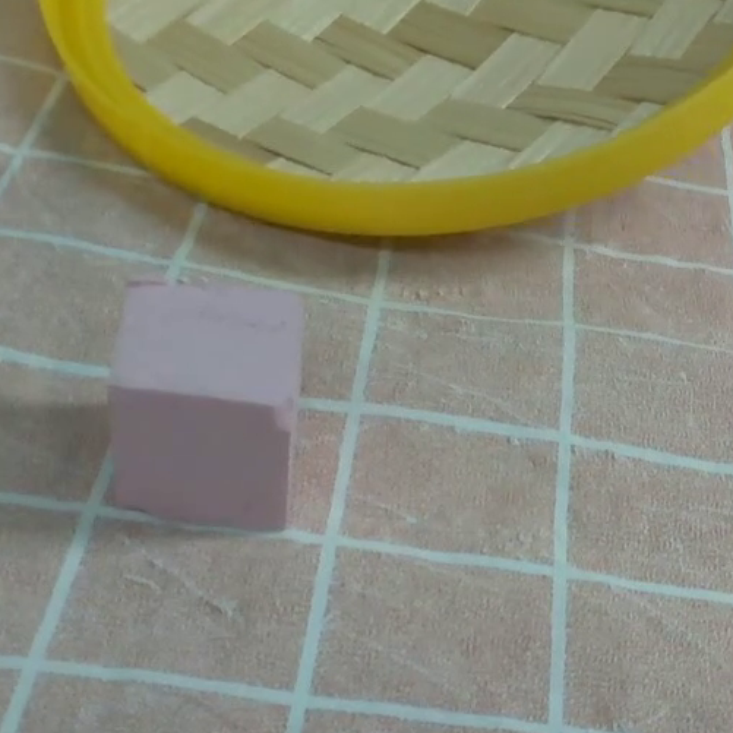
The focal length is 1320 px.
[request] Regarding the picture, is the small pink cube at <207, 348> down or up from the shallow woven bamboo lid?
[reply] Down.
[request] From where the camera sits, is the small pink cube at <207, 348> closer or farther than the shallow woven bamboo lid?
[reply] Closer.
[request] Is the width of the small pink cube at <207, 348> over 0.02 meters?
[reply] Yes.
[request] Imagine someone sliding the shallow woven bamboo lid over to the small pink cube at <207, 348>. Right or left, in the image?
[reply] Left.
